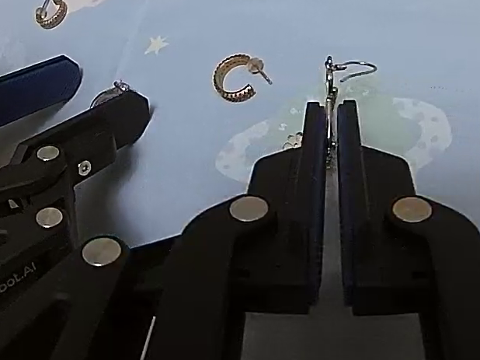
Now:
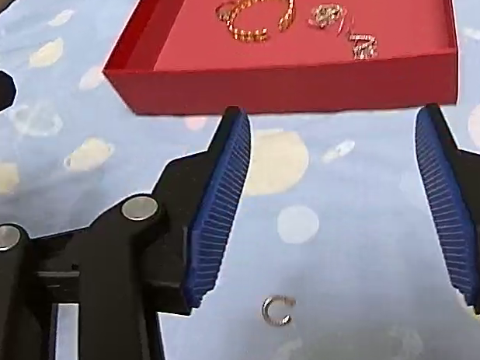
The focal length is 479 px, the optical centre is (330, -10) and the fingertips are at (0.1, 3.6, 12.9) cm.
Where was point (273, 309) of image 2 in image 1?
[230, 77]
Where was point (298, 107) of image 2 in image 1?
out of view
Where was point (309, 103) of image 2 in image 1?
out of view
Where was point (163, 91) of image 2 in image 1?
out of view
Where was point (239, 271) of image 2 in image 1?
[192, 33]
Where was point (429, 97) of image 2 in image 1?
out of view
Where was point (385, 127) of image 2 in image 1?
out of view
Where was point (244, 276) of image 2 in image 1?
[197, 39]
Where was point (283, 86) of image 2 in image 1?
out of view
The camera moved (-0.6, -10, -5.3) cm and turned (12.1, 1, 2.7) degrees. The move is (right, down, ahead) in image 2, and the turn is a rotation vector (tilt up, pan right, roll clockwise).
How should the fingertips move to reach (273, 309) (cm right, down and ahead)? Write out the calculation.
Same point in image 1: (230, 77)
Lens distortion: too large to triangulate
Depth: about 21.0 cm
Right of the camera: about -3.0 cm
Down from the camera: about 16.7 cm
Offset = (right, down, depth) - fingertips = (-3.0, 16.7, 21.0) - (0.1, 3.6, 12.9) = (-3.1, 13.1, 8.1) cm
Between the fingers? no
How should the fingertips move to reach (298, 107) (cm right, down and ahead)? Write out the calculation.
Same point in image 1: out of view, so can't triangulate
Depth: about 30.4 cm
Right of the camera: about -2.1 cm
Down from the camera: about 7.6 cm
Offset = (right, down, depth) - fingertips = (-2.1, 7.6, 30.4) - (0.1, 3.6, 12.9) = (-2.2, 4.0, 17.5) cm
Between the fingers? no
